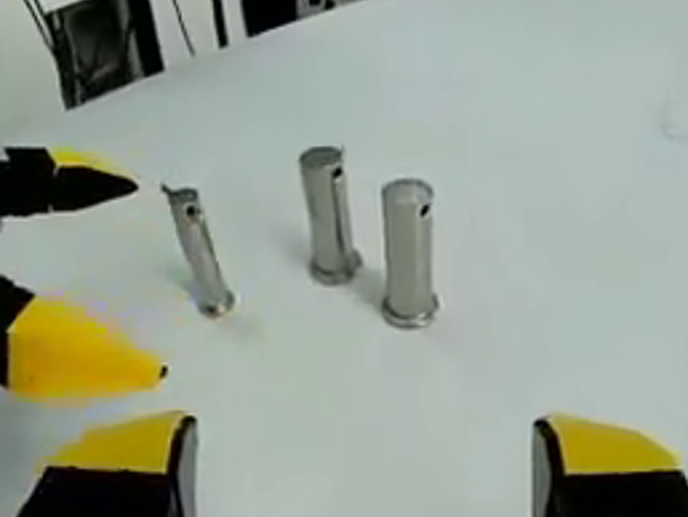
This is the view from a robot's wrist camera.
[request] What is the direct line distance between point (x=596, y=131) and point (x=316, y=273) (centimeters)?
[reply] 23.6 centimeters
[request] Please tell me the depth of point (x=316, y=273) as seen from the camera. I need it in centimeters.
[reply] 27.6 centimeters
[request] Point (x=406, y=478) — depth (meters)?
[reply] 0.190 meters
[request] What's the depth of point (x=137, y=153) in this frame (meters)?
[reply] 0.401 meters
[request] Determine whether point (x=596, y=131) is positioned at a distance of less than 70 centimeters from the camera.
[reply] Yes
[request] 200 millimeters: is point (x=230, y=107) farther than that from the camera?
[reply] Yes
